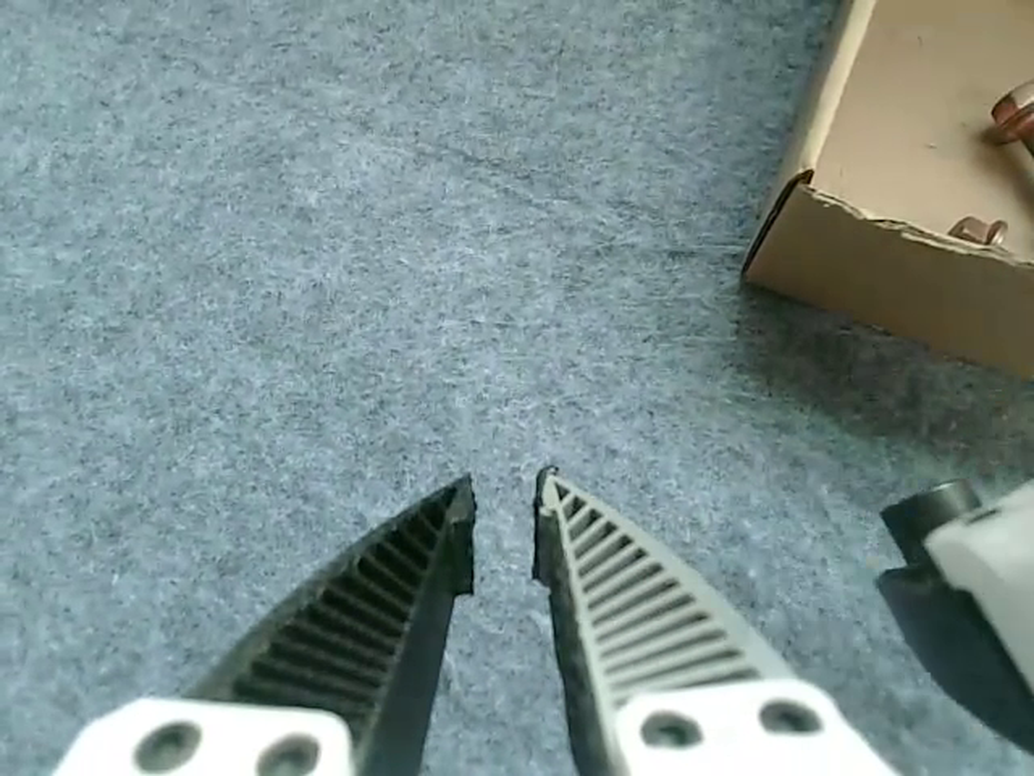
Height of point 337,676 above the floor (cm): 10.2
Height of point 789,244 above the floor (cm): 2.7
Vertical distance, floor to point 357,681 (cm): 10.2
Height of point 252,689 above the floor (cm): 10.6
